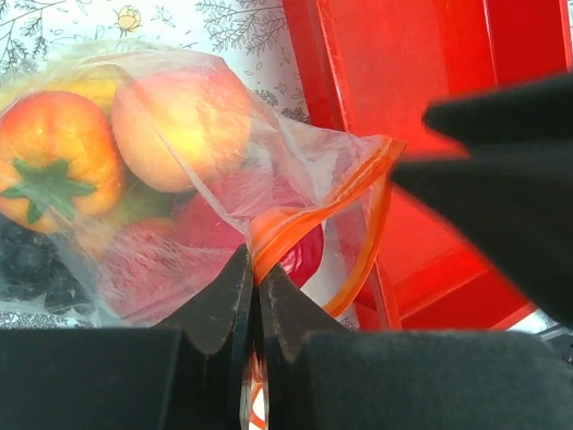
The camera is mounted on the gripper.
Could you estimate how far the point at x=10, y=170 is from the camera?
21.8 centimeters

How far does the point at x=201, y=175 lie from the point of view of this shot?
21.3 centimeters

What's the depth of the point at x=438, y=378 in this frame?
3.2 centimeters

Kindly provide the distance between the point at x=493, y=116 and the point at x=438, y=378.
16.3 centimeters

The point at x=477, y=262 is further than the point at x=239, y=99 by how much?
28.9 centimeters

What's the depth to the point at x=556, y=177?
12.6 centimeters

